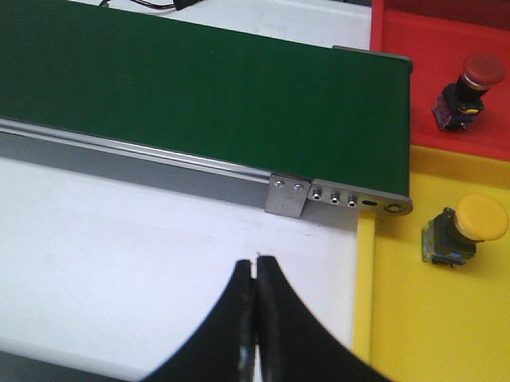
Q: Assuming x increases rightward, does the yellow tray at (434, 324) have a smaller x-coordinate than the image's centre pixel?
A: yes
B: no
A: B
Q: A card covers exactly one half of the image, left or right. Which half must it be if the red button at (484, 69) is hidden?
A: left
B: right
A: B
